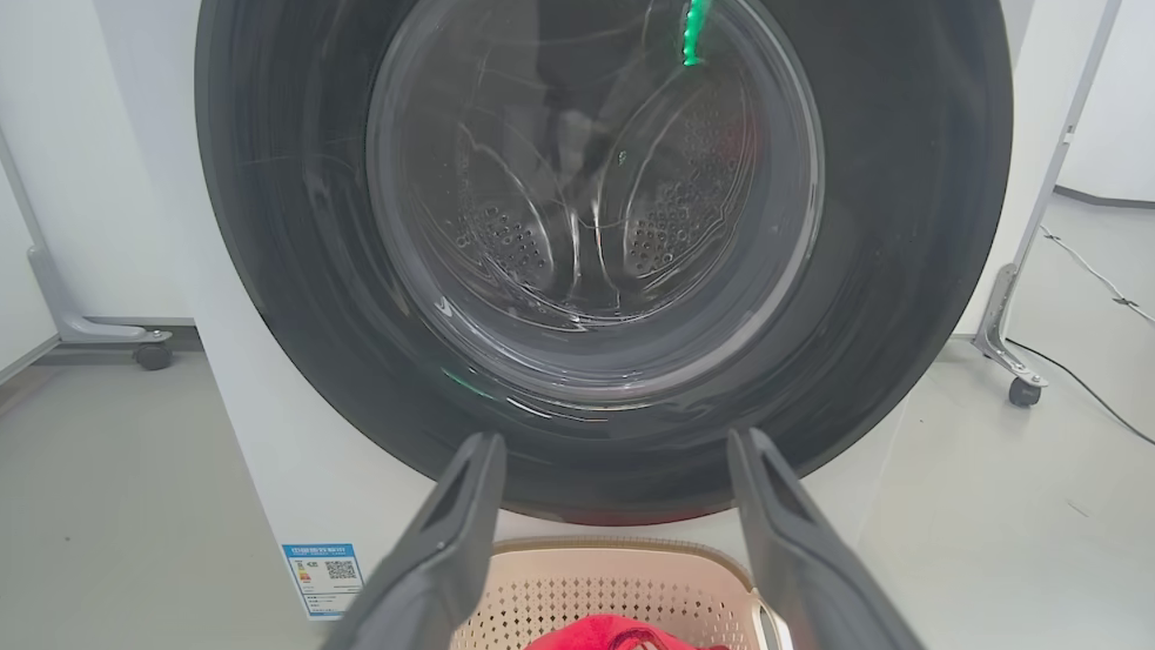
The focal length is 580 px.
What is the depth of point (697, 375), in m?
0.43
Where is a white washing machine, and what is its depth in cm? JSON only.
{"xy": [479, 149], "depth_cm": 41.5}
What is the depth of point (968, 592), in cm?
75.8
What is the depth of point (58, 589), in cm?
51.5
